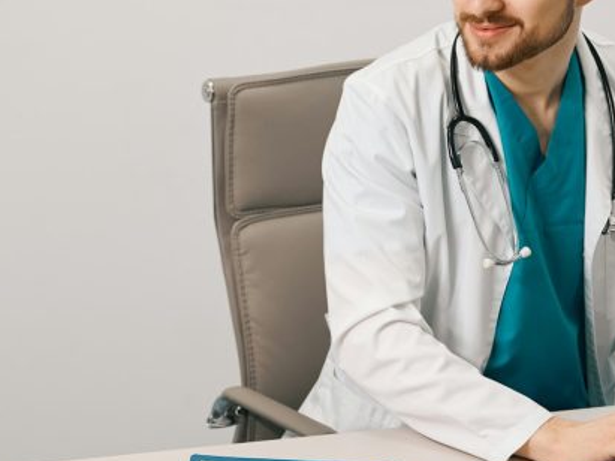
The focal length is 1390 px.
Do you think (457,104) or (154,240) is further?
(154,240)

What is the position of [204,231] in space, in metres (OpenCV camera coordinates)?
(-0.21, 0.00, 2.77)

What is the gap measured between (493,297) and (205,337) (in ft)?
3.29

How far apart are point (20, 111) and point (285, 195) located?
76 cm

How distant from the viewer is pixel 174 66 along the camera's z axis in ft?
8.71

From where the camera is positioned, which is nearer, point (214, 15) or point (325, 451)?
point (325, 451)

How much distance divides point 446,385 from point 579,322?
0.40 m

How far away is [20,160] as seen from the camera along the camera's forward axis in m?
2.63

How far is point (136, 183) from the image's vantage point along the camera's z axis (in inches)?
106

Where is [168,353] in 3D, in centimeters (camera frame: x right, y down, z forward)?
(-28, 25, 282)

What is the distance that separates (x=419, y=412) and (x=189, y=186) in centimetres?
113

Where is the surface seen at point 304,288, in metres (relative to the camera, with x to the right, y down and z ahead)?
(0.00, 0.09, 2.08)

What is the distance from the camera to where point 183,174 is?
2718mm

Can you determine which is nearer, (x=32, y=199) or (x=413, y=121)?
(x=413, y=121)

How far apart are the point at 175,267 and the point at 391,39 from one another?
62cm

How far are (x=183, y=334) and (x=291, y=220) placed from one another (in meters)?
0.81

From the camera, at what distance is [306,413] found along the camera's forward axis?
2.08 m

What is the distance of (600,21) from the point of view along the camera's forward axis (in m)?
2.80

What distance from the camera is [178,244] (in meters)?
2.75

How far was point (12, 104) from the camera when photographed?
260 centimetres

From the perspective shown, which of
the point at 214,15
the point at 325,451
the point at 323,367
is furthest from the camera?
the point at 214,15

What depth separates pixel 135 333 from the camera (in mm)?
2783

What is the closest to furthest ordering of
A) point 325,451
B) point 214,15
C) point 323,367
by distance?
point 325,451 → point 323,367 → point 214,15
